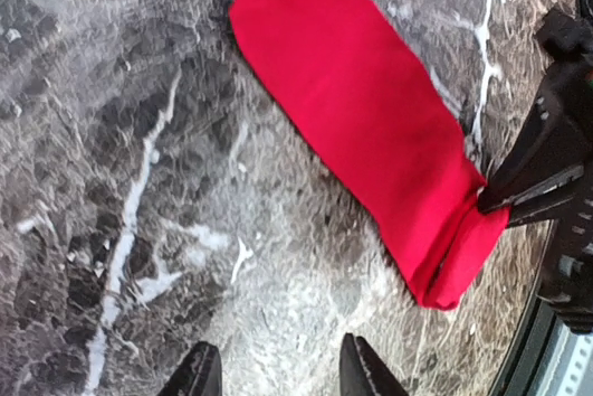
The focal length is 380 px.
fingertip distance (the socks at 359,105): 11.9 cm
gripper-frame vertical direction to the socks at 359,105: up
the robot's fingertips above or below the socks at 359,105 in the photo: below
